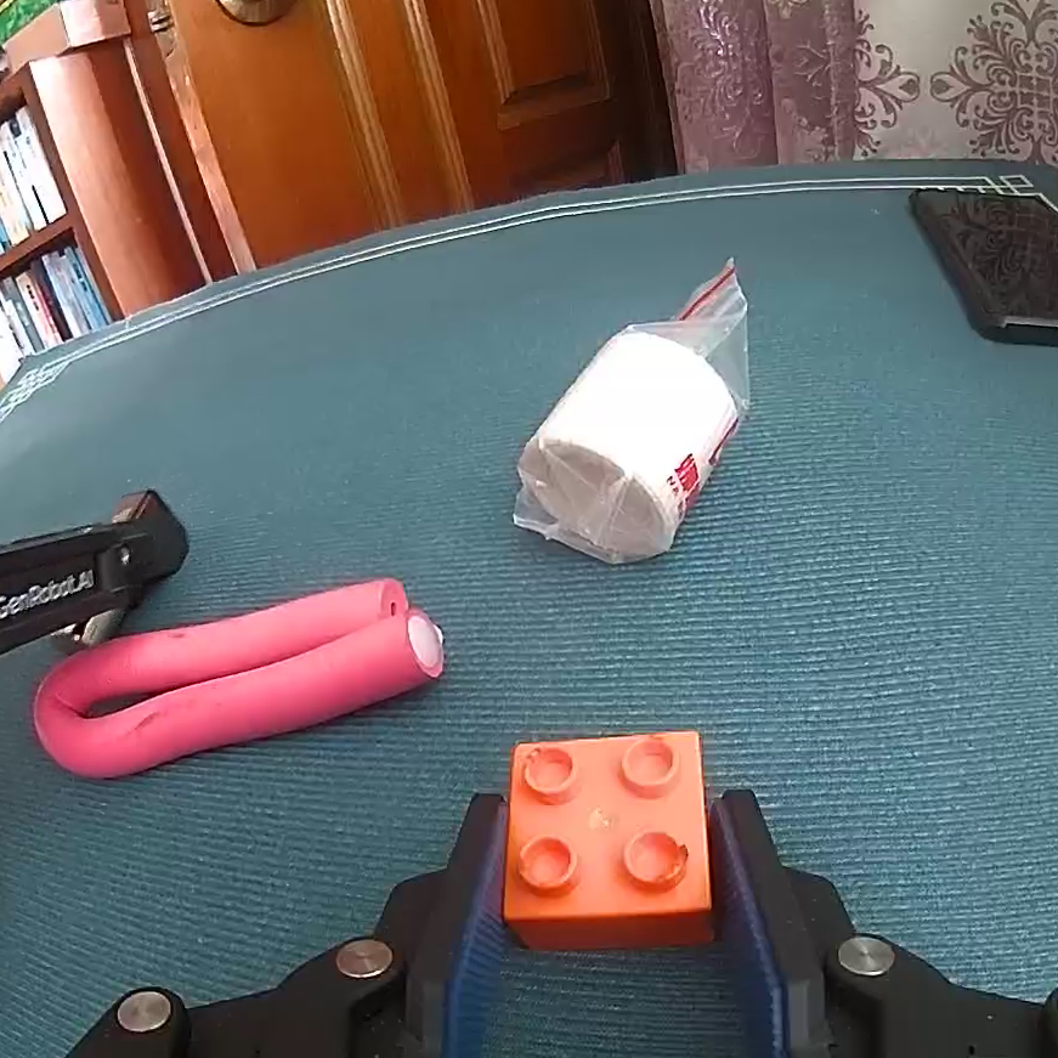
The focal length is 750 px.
- Does this frame include the orange brick?
- Yes
- Find a zip bag and give the pixel.
- <637, 463>
- So how far away from us is the black phone in this picture? Give it in millimetres. No need to be exact.
- Around 220 mm
- Locate a pink foam roller and estimate the distance from the camera (millimetres).
- <228, 671>, 159 mm
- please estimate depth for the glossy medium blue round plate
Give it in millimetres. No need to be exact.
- Not in the image
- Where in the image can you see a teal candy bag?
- Not in this picture
